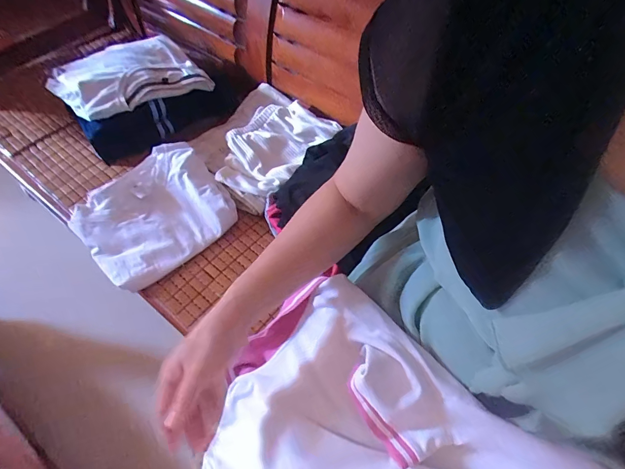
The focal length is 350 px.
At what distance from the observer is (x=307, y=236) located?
0.384m

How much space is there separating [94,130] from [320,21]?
0.518 m

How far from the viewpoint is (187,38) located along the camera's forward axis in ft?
3.492

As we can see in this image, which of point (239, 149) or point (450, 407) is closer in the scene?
point (450, 407)

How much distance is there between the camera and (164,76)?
0.722 metres

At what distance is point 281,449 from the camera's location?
35.6 cm

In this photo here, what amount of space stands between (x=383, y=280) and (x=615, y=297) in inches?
10.16

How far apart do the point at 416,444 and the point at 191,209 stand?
0.495 metres

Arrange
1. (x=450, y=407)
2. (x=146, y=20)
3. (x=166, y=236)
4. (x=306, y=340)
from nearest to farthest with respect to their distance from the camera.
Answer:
1. (x=450, y=407)
2. (x=306, y=340)
3. (x=166, y=236)
4. (x=146, y=20)

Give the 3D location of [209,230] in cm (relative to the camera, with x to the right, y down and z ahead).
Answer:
(-18.3, -0.7, 61.1)

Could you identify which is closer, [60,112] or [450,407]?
[450,407]

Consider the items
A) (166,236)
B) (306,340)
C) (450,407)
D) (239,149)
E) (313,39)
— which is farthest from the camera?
(313,39)

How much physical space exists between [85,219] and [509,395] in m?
0.658

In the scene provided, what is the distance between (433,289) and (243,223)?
383 mm

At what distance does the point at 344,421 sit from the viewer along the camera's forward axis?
36.1 cm

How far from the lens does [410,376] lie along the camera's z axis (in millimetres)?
350

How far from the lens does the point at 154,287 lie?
0.568m

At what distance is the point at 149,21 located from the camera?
97.7 cm

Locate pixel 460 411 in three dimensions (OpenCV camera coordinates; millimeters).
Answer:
(148, 176, 345)

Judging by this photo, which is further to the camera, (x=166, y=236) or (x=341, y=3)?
(x=341, y=3)

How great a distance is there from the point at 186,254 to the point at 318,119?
376mm

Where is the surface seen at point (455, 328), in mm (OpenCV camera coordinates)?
(144, 95, 350)

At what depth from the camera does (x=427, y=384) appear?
0.348 m
